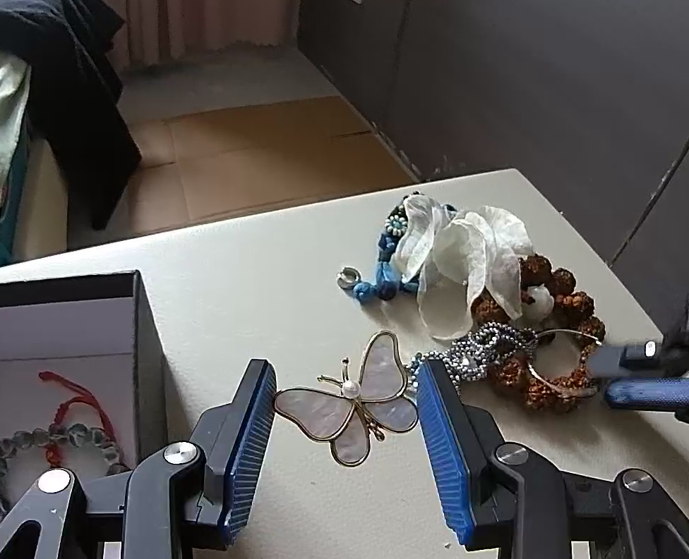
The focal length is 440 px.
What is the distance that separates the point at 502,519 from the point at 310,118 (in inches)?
49.31

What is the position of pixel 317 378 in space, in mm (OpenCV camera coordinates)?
(-13, 47, 202)

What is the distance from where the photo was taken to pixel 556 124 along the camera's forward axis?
646 millimetres

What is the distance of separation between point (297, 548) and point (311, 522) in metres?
0.013

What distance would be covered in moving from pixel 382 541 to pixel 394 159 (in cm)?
105.1

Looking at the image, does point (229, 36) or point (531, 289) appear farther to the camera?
point (229, 36)

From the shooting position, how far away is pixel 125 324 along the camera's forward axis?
170mm

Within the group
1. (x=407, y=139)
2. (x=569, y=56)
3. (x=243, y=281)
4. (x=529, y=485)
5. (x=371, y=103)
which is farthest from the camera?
(x=371, y=103)

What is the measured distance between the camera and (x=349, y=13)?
113.7 cm

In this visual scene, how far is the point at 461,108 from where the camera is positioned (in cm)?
85.1

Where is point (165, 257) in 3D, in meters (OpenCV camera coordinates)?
(-0.103, -0.012, 0.235)

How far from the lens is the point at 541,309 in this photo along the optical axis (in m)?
0.229

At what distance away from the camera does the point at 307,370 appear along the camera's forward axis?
20.5 centimetres

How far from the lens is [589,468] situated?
0.183 m

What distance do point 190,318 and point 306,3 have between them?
5.094 feet

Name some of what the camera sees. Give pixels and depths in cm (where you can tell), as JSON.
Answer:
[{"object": "gold-rimmed pearl butterfly brooch", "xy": [355, 407]}, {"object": "white sheer ribbon", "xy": [461, 256], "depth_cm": 23.5}, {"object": "black box", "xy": [143, 333], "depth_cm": 14.7}, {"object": "white table", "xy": [235, 263], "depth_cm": 24.0}, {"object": "brown bead bracelet", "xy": [546, 390]}, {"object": "silver chain", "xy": [482, 347]}]

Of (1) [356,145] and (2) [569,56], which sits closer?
(2) [569,56]

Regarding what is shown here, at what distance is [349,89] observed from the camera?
49.81 inches
